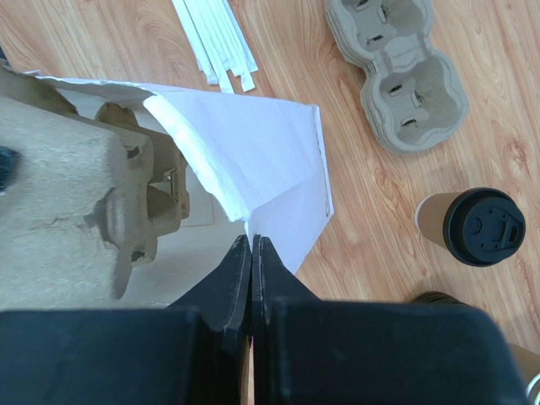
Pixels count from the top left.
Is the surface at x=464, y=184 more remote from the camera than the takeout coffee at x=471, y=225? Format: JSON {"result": true}
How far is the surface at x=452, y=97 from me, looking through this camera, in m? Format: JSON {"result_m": 0.420}
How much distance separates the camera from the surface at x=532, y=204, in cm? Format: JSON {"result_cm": 52.4}
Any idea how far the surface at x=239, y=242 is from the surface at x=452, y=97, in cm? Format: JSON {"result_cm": 38.5}
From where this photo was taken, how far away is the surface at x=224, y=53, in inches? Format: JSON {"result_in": 17.1}
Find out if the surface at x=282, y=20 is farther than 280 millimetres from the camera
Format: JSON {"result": true}
